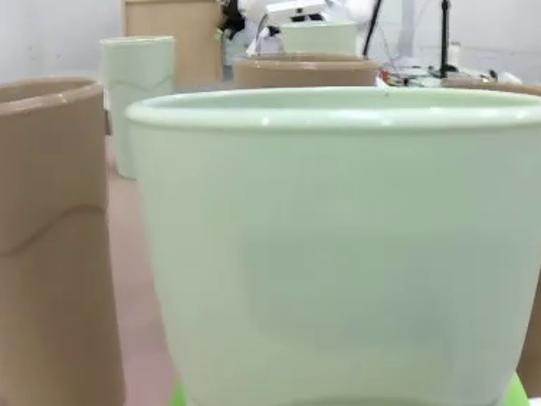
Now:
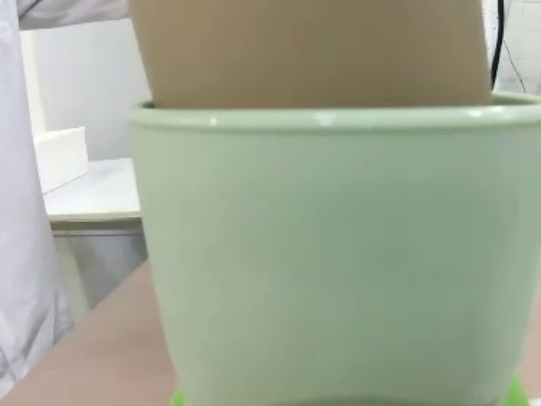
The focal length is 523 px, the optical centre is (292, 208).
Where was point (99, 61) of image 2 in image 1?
out of view
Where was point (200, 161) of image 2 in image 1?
moved
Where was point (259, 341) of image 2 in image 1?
moved
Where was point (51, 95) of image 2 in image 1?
out of view
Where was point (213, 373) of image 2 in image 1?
on the gripper
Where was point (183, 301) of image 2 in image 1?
on the gripper
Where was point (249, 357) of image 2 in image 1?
moved
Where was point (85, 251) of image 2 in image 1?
out of view
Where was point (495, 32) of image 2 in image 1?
out of view
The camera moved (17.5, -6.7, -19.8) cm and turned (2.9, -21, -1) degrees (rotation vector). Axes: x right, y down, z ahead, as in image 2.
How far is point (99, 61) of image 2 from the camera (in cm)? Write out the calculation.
Match in image 1: out of view, so can't triangulate
Depth ≈ 222.3 cm
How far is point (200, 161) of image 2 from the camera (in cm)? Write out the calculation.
Match in image 1: it moved, so can't triangulate
Depth ≈ 6.5 cm
